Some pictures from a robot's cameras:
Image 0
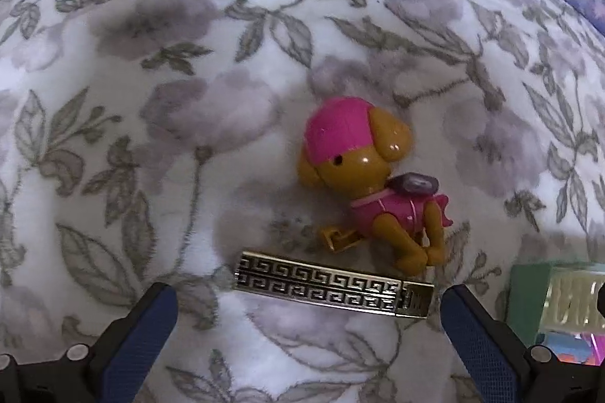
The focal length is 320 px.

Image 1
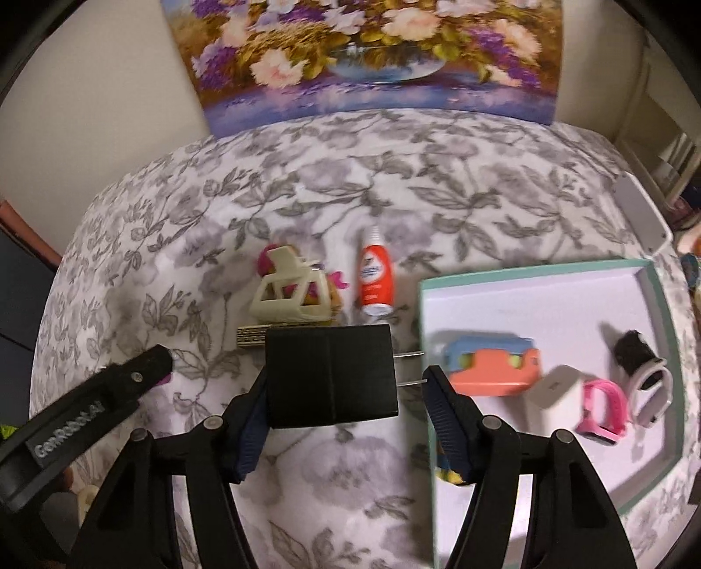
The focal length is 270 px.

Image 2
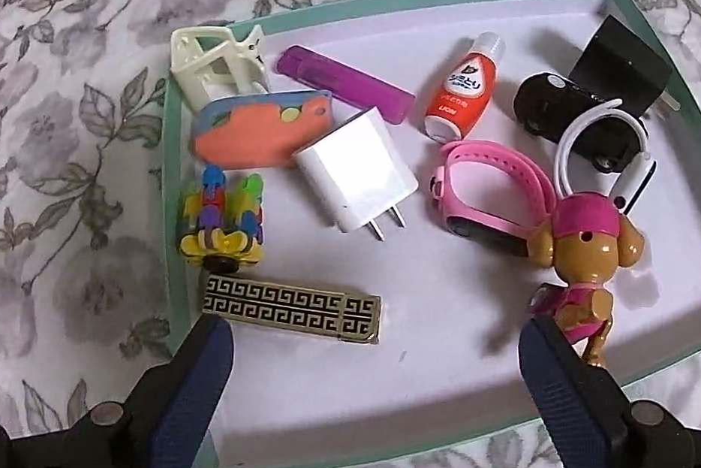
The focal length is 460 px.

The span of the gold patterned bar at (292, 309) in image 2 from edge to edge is 2.0 centimetres.
